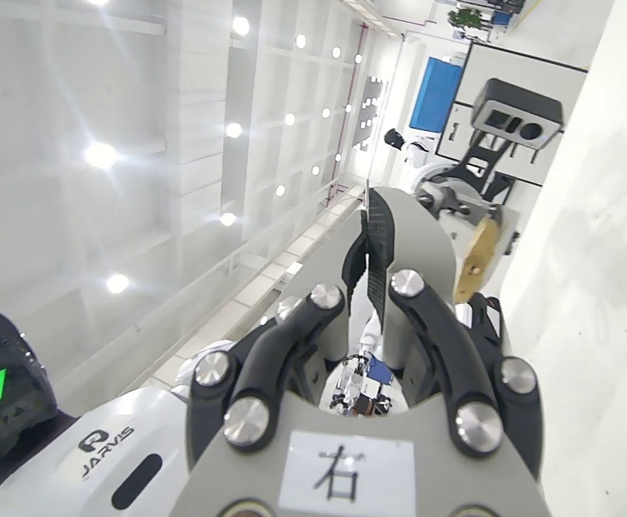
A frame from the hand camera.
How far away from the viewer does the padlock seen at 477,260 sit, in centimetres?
Its depth is about 24 cm.
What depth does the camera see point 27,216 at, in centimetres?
271 cm from the camera.
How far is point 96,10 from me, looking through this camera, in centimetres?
I'd say 232 cm.
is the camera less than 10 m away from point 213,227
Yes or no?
Yes.
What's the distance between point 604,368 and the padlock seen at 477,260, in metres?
~0.16 m
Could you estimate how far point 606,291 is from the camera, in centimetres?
I'd say 27 cm.
